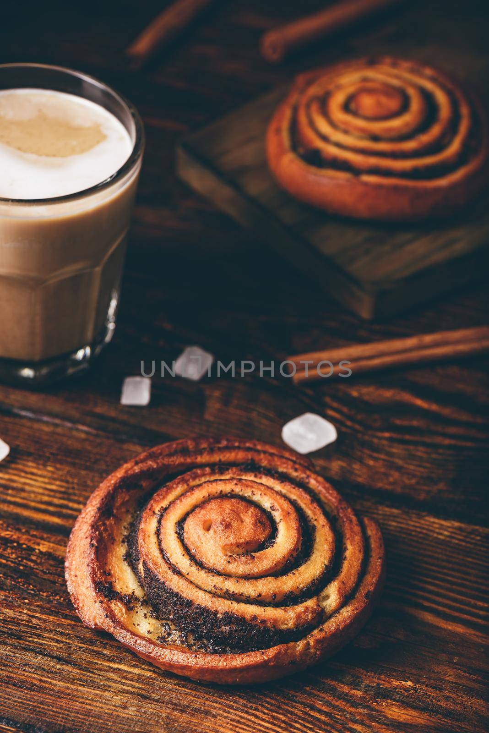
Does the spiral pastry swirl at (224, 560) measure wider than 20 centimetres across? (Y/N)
N.

